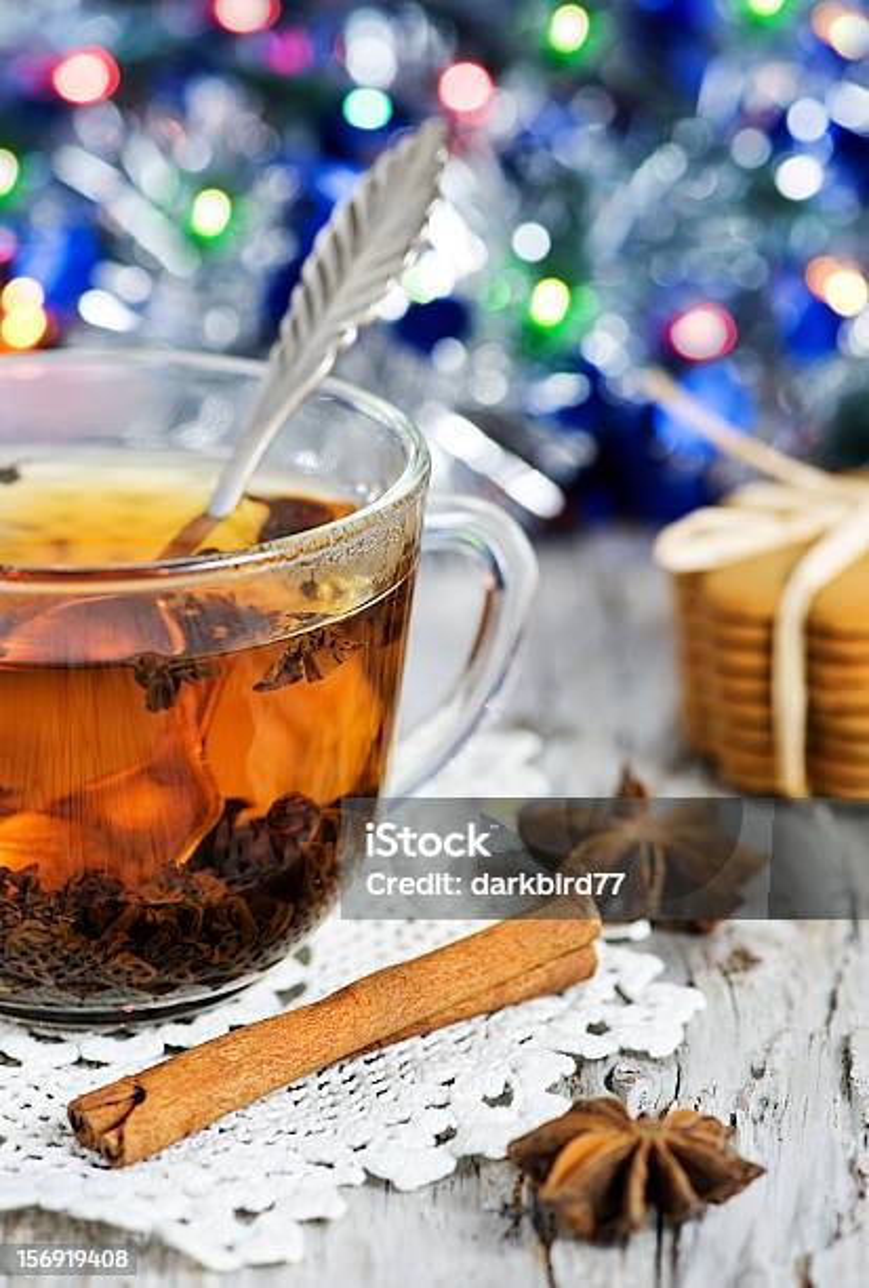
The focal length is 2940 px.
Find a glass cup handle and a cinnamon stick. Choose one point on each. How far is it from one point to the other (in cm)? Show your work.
Glass cup handle: pixel (491, 634), depth ≈ 44.1 cm
Cinnamon stick: pixel (333, 1032), depth ≈ 40.1 cm
Difference across the image ≈ 5.9 cm
Depth difference = 44.1 - 40.1 = 4.0 cm
Total distance = √(difference across the image² + depth difference²) = √(5.9² + 4.0²) = 7.1 cm
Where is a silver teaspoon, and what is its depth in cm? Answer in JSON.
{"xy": [331, 304], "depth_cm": 43.2}
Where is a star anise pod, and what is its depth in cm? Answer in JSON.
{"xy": [628, 1166], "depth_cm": 37.5}
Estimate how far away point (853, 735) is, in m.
0.477
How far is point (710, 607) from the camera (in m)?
0.485
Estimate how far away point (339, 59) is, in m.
0.568
